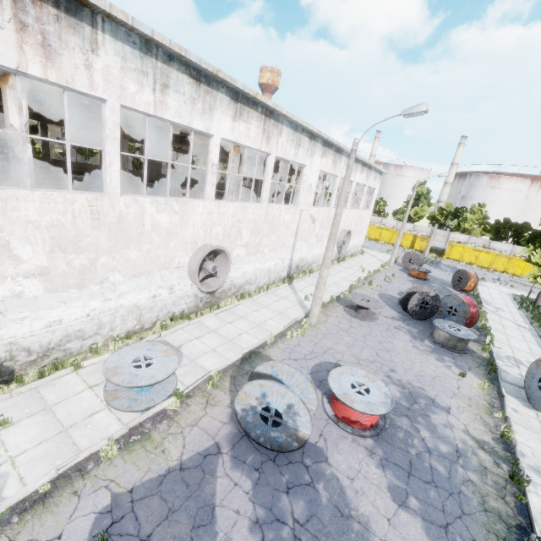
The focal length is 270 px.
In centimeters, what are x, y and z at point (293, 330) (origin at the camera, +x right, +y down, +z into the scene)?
(108, 277, 1258)

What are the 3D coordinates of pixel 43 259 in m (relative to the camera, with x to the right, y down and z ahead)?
(-6.32, -0.32, 7.54)

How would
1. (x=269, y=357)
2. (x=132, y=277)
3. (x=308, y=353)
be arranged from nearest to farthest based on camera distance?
(x=132, y=277) → (x=269, y=357) → (x=308, y=353)

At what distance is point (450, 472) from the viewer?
7434 mm

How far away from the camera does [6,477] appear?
5594 millimetres

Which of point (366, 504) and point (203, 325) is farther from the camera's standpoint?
point (203, 325)

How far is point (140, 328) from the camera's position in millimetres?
10906

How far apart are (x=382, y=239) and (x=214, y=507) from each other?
4688 cm

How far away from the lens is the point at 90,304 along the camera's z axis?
8992 millimetres

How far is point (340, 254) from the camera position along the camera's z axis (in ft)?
94.2

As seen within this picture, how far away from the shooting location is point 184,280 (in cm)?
1202

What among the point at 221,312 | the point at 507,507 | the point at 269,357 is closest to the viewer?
the point at 507,507

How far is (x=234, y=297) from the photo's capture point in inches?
575

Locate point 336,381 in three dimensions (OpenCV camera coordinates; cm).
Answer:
(217, 363, 884)

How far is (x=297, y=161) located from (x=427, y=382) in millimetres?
13311

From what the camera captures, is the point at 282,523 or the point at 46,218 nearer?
the point at 282,523

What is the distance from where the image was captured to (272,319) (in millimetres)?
13914

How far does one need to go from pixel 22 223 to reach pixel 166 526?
25.4 ft

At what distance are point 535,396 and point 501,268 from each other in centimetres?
3568

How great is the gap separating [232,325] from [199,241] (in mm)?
4158

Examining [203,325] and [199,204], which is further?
[203,325]

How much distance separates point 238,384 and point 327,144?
54.7 feet

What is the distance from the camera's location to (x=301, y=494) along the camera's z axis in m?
6.25
